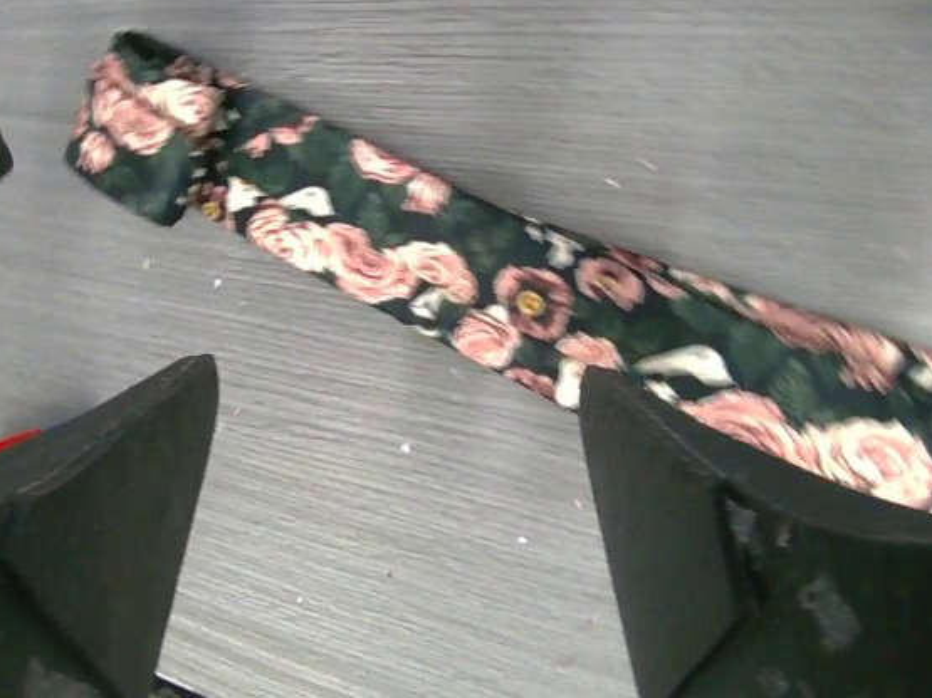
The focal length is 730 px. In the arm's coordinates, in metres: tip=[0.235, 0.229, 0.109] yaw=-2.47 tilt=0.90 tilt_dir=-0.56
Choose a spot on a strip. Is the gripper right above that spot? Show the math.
Strip: pixel (904, 421)
Spot straight below the gripper: (505, 338)
Offset right in the picture ≈ 0.107 m
Offset up in the picture ≈ -0.018 m
Picture right, in the arm's axes = (cos(yaw), sin(yaw)) = (cos(-2.47), sin(-2.47)) = (-0.783, -0.622)
Picture up, in the arm's axes = (-sin(yaw), cos(yaw)) = (0.622, -0.783)
Move = offset right × picture right + offset up × picture up = 0.107 × (-0.783, -0.622) + (-0.018) × (0.622, -0.783) = (-0.095, -0.052) m
New position = tip + move = (0.235, 0.229) + (-0.095, -0.052) = (0.140, 0.177) m
Length of the move = √((-0.095)² + (-0.052)²) = 0.108 m
Lined up (within 0.02 m)? 0.108 ≥ 0.02, so no
